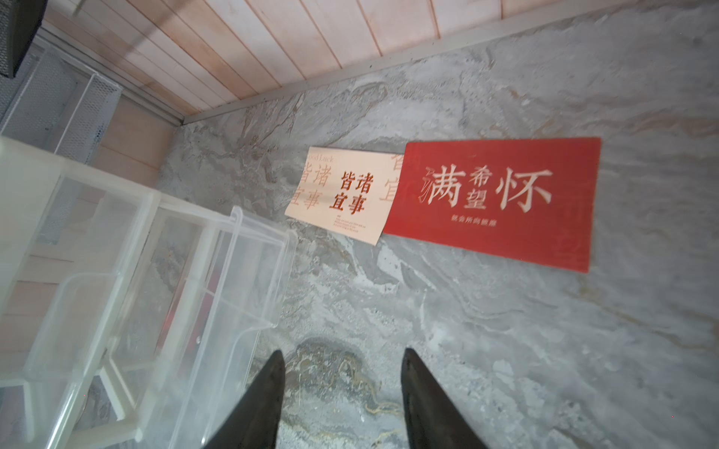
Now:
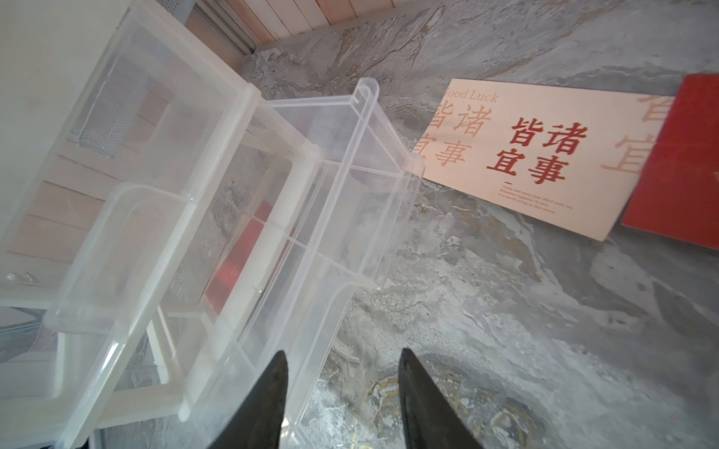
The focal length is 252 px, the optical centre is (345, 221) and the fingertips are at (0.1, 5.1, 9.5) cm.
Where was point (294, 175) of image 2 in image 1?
[202, 240]
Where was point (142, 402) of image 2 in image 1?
[103, 434]
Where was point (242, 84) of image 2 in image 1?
[146, 192]
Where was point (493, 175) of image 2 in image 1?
[332, 212]
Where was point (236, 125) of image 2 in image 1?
[145, 219]
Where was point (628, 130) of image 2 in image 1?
[389, 175]
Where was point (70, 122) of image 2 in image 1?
[29, 245]
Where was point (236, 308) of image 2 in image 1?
[171, 343]
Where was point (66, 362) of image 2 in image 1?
[36, 413]
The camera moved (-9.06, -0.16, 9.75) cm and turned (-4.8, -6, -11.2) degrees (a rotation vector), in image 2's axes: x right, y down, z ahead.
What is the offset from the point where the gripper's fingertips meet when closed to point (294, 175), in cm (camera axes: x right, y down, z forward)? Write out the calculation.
In image 1: (202, 240)
Lens distortion: small
Corrected for the turn = (202, 240) rotated by (4.8, 6, 11.2) degrees = (236, 194)
Shift in x = 236 - 294 = -58 px
Pixels from centre = 236 - 345 = -109 px
Depth = (focal length · move right - pixels from centre · move ahead) / shift = (252 · (-9.06) - (-109) · 9.75) / (-58) = (-2283.12 - (-1062.75)) / (-58) = -1220.37 / (-58) = 21.0 cm
Right of the camera ≈ -4.3 cm
Down from the camera ≈ -3.6 cm
Offset = (right, down, depth) - fingertips = (-4.3, -3.6, 21.0) - (0.1, 5.1, 9.5) = (-4.4, -8.7, 11.5) cm
If I closed now, would that point be between the fingertips? no
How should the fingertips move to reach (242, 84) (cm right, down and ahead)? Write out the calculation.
In image 1: (146, 192)
Lens distortion: small, but non-square pixels can throw off triangulation
Depth ≈ 16.2 cm
Right of the camera ≈ -6.6 cm
Down from the camera ≈ -8.2 cm
Offset = (right, down, depth) - fingertips = (-6.6, -8.2, 16.2) - (0.1, 5.1, 9.5) = (-6.7, -13.3, 6.7) cm
If I closed now, would that point be between the fingertips? no
